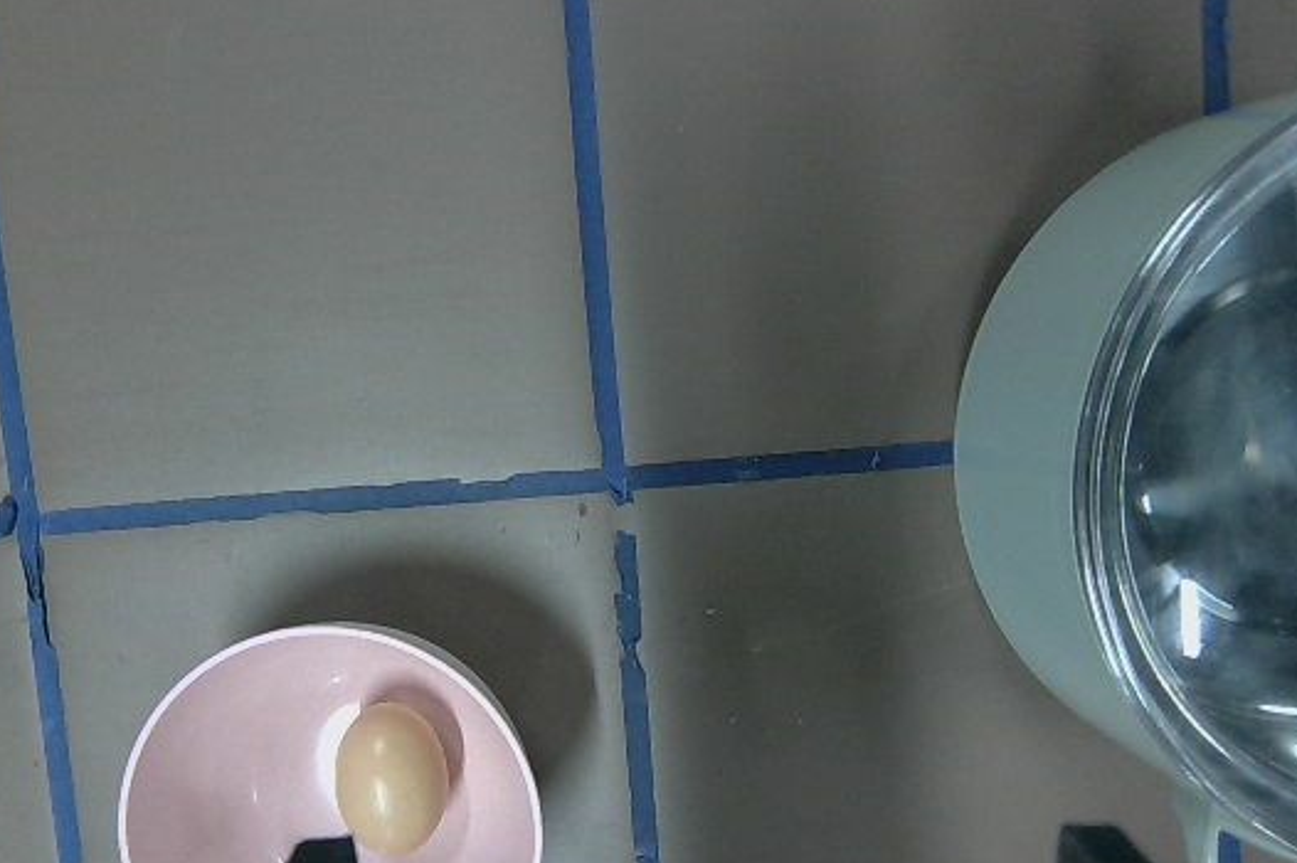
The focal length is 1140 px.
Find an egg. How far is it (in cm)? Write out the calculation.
Pixel: (393, 777)
Edge pixels: (392, 703), (392, 854)
Span in the image = 854 - 703 = 151 px
Real span ~ 5.6 cm
Distance = focal length * real span / span in the image = 1140 * 5.6 / 151 = 42.3 cm
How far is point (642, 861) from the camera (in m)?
0.471
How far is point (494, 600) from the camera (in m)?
0.462
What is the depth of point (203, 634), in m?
0.465
